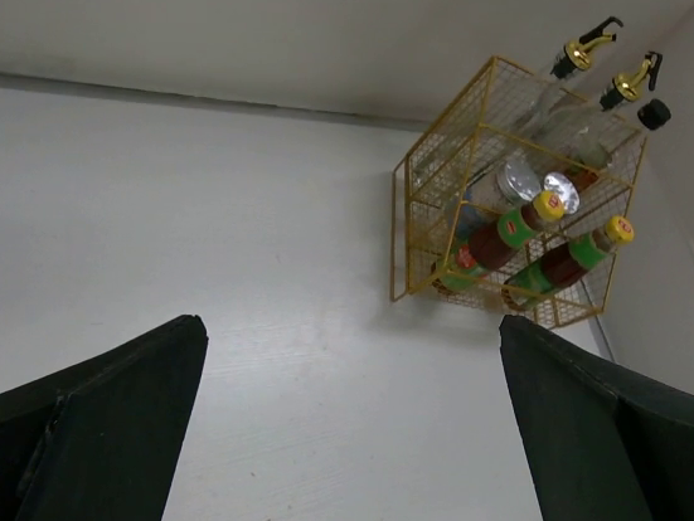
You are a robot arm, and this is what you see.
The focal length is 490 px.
From this vantage point, how far off is the surface at [287, 286]?
approximately 58.2 cm

Find the difference in distance from the camera, the surface at [640, 179] versus the surface at [39, 447].
approximately 72.3 cm

Tell me the distance between the surface at [490, 491] and the surface at [300, 326].
approximately 30.5 cm

Let me know the depth of the surface at [300, 326].
approximately 56.7 cm

Can you estimate how far the surface at [39, 447] is from the surface at [289, 52]?
approximately 61.2 cm

Based on this photo, what's the distance between the surface at [472, 20] and the surface at [640, 179]?
approximately 40.6 cm

What depth does the camera see the surface at [472, 20] at?
approximately 64.0 cm

Find the distance between the surface at [490, 491] and the camera.
approximately 58.0 cm

